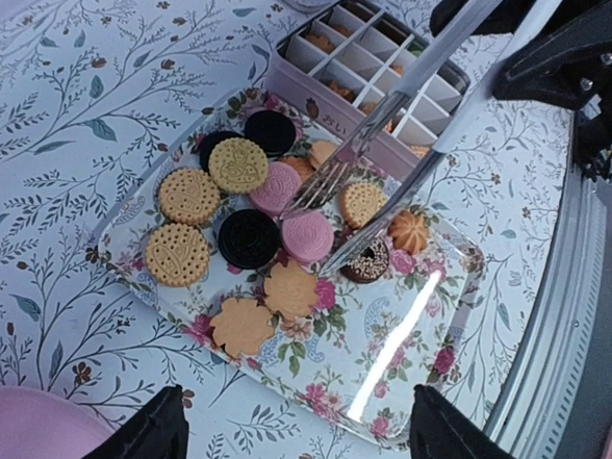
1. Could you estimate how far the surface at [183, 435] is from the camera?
89 millimetres.
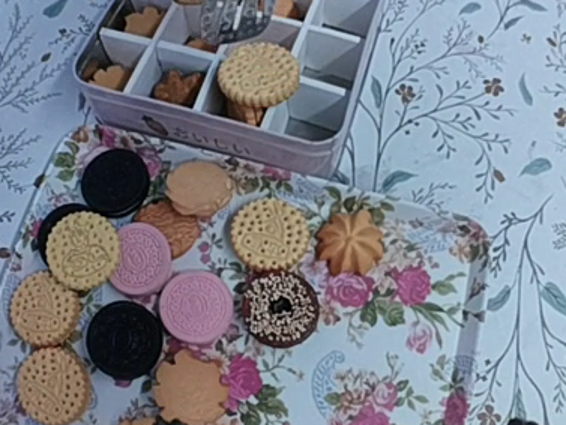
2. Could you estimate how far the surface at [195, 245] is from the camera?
316 millimetres.
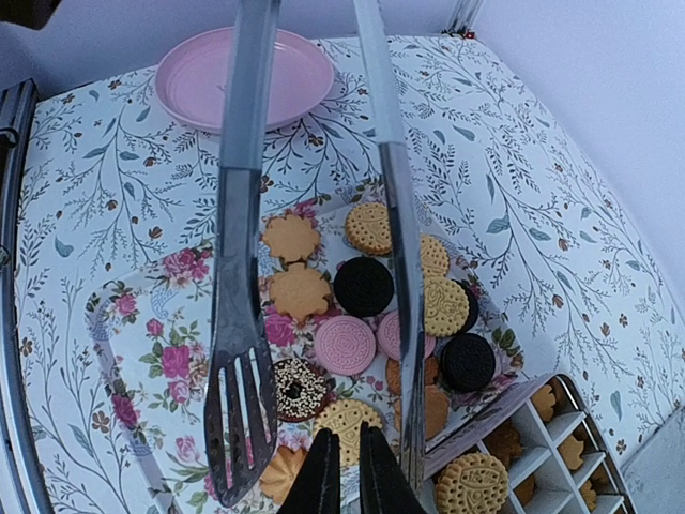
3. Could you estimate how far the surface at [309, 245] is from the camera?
277 millimetres.
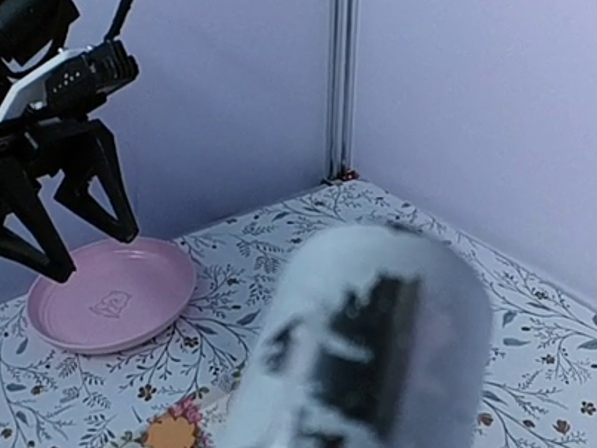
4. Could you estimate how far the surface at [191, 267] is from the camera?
559 millimetres.
